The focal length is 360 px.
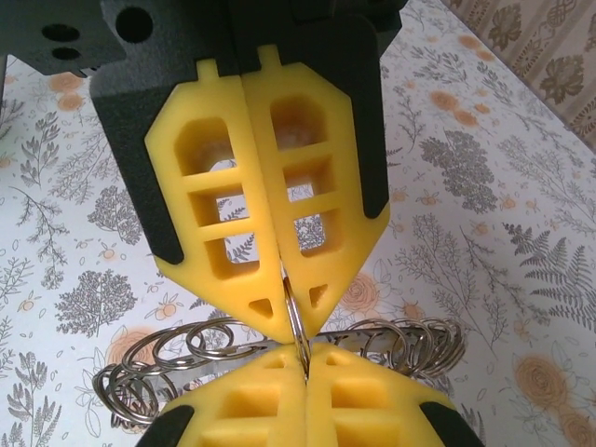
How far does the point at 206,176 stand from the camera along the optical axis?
70 mm

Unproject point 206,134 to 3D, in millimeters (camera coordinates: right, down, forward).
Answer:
(-19, -18, 73)

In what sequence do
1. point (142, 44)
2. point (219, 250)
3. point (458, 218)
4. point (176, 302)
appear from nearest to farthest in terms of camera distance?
point (142, 44)
point (219, 250)
point (176, 302)
point (458, 218)

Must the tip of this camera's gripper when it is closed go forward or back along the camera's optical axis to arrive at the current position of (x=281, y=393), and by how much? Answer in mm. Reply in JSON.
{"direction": "back", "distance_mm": 26}

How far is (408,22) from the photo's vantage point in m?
0.62

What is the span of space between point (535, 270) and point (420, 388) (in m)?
0.37

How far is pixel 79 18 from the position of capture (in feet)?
0.23

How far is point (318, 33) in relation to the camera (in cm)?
6.5

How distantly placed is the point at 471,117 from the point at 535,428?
14.77 inches

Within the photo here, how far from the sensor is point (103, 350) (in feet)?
0.94

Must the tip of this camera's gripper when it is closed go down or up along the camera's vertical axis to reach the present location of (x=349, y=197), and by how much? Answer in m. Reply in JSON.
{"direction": "up", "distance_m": 0.041}

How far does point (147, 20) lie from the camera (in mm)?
62

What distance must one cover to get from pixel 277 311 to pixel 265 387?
18 millimetres

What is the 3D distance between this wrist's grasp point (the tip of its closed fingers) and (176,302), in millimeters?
247

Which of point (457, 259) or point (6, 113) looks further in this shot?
point (6, 113)

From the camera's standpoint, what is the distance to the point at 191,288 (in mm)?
78

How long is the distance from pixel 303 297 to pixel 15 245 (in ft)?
1.16

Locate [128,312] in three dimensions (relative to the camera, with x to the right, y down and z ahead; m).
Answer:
(-0.145, 0.075, 0.304)

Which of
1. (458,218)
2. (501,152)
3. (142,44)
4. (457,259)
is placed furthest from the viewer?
(501,152)

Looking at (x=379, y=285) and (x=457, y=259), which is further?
(x=457, y=259)

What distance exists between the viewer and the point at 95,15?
2.80 inches

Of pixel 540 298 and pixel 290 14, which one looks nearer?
pixel 290 14

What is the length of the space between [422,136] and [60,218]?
41.7cm

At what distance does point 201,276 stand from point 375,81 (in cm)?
5.3

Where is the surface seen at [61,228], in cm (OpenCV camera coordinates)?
(-22.5, 0.5, 33.9)

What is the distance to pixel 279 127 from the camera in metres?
0.07

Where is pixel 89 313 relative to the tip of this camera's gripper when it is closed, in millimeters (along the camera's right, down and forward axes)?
(-177, 39, 207)
